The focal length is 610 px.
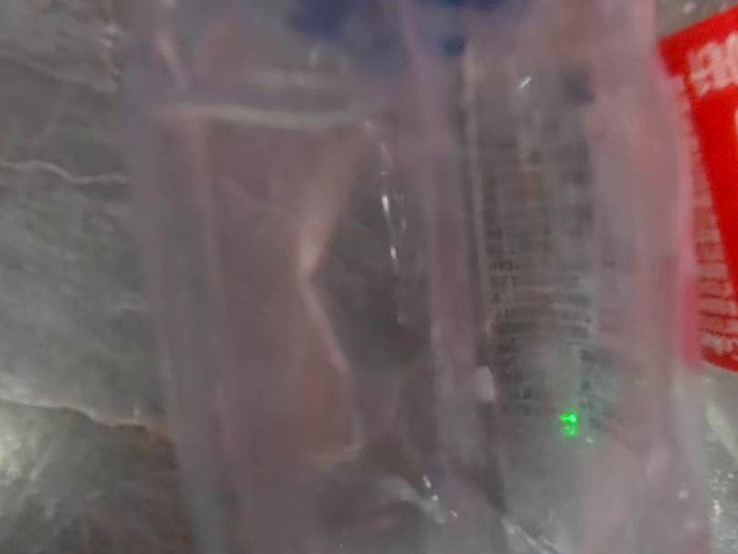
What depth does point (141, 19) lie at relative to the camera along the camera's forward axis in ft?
0.318

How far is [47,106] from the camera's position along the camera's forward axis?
0.096m

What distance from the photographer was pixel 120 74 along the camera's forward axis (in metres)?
0.097

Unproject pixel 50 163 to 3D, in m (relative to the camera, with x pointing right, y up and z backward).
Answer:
(-0.043, 0.014, -0.096)

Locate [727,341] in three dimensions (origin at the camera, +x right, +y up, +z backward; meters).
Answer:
(0.052, -0.009, -0.081)

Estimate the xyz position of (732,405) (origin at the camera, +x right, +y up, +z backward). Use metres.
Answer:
(0.056, -0.019, -0.085)

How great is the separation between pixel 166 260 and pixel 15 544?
0.147 feet

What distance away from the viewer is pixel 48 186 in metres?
0.096

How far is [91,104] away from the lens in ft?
0.317

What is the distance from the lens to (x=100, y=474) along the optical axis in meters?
0.100

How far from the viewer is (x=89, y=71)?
0.096 meters

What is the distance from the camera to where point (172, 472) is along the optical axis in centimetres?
10.2

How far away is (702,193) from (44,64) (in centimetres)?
9.1

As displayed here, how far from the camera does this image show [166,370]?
0.330 ft
